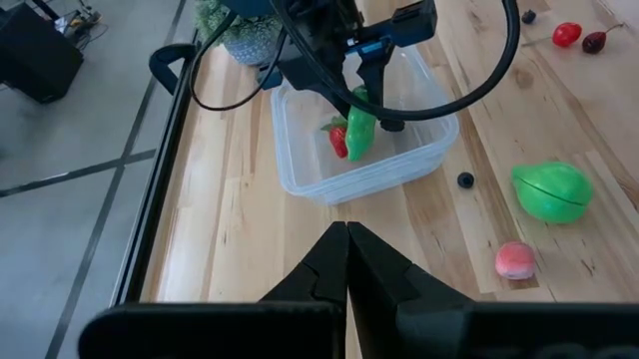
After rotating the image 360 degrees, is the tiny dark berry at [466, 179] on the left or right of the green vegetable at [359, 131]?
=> right
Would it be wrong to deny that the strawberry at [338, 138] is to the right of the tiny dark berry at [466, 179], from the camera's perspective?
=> no
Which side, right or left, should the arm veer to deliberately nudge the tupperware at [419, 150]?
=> right
